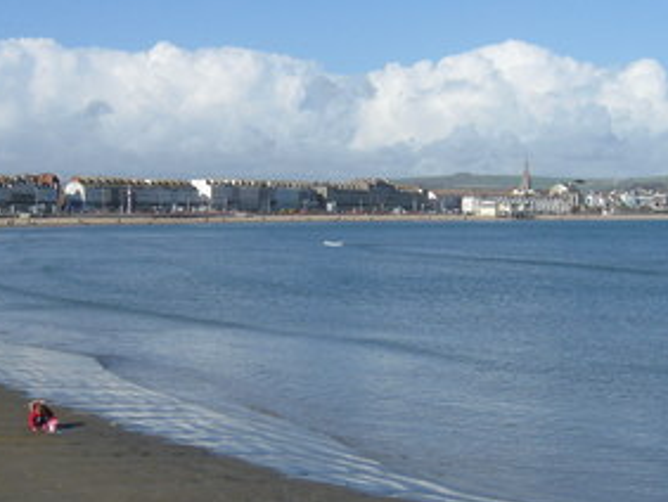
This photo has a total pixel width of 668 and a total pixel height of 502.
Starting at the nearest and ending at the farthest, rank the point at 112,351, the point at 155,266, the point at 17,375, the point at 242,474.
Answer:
the point at 242,474, the point at 17,375, the point at 112,351, the point at 155,266

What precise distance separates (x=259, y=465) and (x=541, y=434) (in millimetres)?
5638

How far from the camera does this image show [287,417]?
67.2ft

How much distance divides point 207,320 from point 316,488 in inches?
1001

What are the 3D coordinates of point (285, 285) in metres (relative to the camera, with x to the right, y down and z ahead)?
(-2.35, 1.66, 59.91)

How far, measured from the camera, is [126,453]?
51.8 ft

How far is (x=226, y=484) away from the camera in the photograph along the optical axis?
14164 millimetres

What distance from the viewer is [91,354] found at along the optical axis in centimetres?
2945

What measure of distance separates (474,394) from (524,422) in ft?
11.0

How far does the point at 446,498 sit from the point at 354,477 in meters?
1.47

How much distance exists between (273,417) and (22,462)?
6.21m

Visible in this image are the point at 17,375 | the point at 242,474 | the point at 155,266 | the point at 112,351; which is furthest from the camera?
the point at 155,266

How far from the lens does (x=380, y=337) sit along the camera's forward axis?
35.1 metres

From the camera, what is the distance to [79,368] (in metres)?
26.2

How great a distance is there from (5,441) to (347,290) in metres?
41.0

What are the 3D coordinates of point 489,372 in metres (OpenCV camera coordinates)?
(3.38, 2.67, 27.58)

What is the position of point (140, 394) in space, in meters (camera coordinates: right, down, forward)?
(-3.49, 2.59, 22.42)

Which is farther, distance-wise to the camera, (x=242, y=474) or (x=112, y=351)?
(x=112, y=351)

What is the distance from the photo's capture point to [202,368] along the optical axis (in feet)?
89.3

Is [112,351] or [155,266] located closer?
[112,351]

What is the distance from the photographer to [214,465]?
50.6 ft

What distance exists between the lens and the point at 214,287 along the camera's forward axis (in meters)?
57.1
